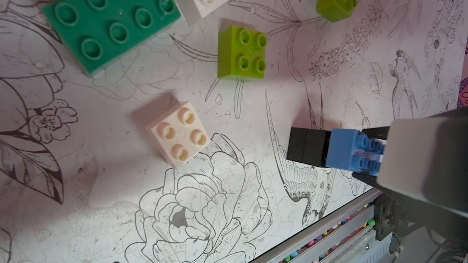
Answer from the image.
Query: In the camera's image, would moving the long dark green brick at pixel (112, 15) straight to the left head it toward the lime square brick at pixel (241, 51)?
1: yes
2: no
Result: 2
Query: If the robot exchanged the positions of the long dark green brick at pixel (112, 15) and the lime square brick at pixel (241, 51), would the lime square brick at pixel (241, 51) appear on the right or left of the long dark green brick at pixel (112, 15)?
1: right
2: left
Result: 2
